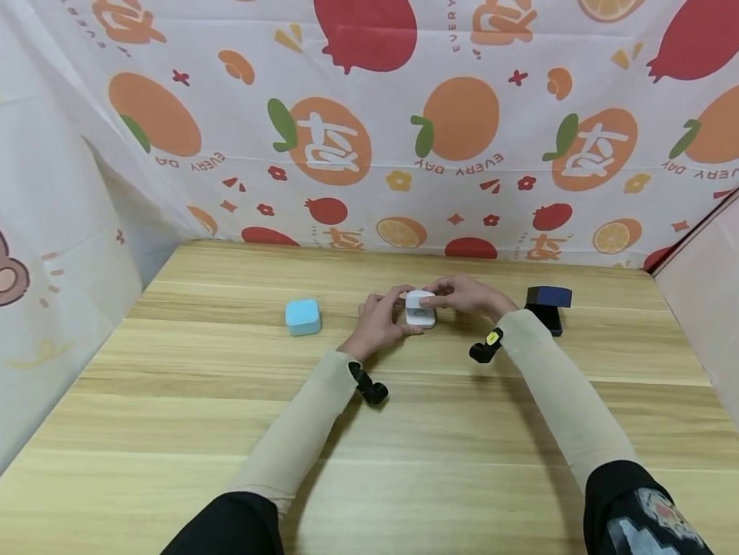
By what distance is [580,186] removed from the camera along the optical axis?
22.80 inches

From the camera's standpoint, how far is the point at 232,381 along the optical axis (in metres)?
0.581

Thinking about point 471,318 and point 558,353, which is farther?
point 471,318

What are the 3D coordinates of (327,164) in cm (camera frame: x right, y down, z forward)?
(-6.4, -19.9, 59.4)

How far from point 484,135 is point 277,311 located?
0.479m

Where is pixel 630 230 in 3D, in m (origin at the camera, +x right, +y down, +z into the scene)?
(0.526, -0.106, 0.658)

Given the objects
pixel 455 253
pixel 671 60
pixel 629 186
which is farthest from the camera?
pixel 455 253

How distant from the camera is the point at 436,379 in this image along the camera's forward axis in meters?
0.577

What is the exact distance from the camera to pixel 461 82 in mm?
459

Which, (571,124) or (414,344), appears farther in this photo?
(414,344)

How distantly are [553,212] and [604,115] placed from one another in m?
0.201

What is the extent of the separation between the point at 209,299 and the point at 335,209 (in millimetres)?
288

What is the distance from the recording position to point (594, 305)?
0.675m

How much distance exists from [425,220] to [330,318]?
0.873ft

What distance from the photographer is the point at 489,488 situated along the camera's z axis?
460 millimetres

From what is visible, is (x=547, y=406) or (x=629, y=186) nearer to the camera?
(x=547, y=406)

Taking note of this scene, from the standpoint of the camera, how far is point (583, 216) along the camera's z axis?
63.8 centimetres

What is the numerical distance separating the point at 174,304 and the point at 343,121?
461mm

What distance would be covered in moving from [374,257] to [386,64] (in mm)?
415

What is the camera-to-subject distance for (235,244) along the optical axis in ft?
2.641

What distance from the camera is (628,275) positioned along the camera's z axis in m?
0.722

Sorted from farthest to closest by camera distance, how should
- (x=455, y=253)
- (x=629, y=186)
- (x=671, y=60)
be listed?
(x=455, y=253) → (x=629, y=186) → (x=671, y=60)

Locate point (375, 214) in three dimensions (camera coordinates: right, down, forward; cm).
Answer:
(1.2, -12.9, 68.5)
